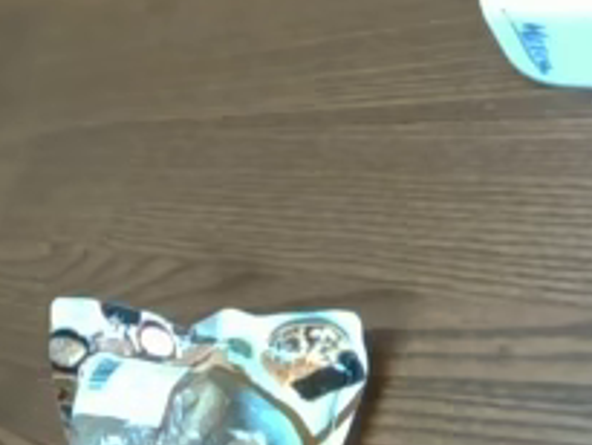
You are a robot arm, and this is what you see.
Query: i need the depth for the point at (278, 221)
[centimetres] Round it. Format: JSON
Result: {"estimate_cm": 49}
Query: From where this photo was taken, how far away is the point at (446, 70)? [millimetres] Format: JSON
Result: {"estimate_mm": 467}
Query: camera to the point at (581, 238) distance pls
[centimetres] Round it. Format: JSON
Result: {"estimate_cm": 39}
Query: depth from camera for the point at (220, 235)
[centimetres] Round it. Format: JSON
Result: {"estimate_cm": 51}
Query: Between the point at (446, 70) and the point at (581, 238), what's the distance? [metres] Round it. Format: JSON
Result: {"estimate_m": 0.12}
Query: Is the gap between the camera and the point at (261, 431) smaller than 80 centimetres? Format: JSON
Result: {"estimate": true}
